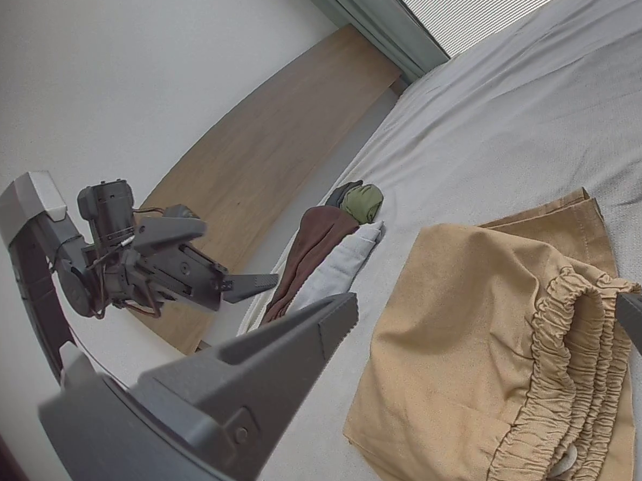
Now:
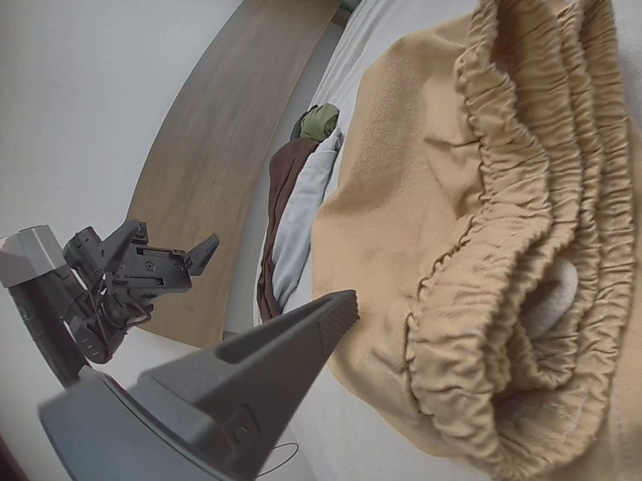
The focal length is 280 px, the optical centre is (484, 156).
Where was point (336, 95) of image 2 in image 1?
[381, 176]
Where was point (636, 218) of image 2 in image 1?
[614, 429]
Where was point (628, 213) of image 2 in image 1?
[610, 426]
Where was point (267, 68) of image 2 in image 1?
[320, 115]
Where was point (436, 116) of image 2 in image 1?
[503, 322]
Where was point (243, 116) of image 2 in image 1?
[285, 153]
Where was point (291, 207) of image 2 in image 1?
[319, 275]
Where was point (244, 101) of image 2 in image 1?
[290, 138]
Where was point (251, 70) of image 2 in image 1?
[304, 113]
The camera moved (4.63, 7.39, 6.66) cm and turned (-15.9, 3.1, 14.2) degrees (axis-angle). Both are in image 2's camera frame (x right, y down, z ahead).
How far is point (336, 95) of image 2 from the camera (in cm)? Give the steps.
Match in image 1: (381, 176)
Lens distortion: too large to triangulate
Depth by eye ≈ 58.7 cm
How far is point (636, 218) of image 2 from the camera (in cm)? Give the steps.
Match in image 1: (614, 429)
Lens distortion: too large to triangulate
Depth by eye ≈ 8.3 cm
